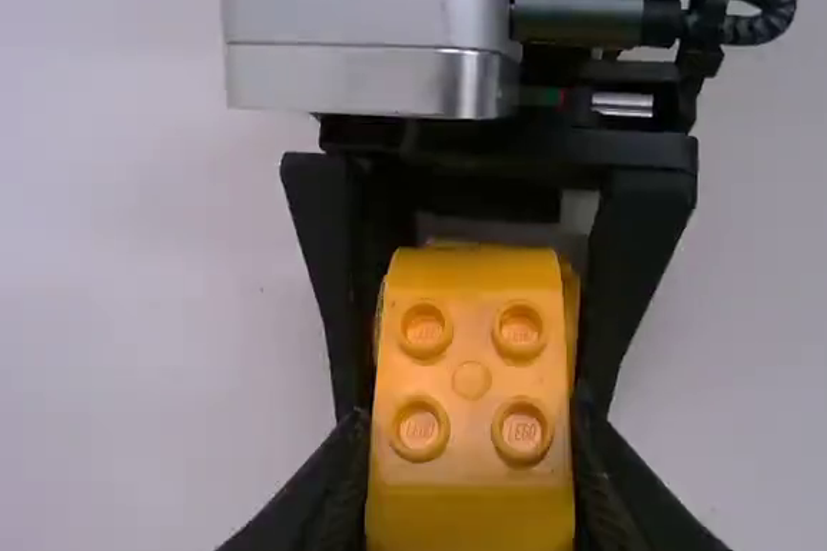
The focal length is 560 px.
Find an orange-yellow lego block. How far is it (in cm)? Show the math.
Location: (472, 454)
Edge pixels: (373, 408), (567, 411)
Apparent span = √((567 − 373)² + (411 − 408)²) = 194 px
Actual span ≈ 3.1 cm
Distance = focal length × actual span / apparent span = 560 × 3.1 / 194 = 8.9 cm
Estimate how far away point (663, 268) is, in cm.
12.6
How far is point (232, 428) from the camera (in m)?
0.173
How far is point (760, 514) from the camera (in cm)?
14.9
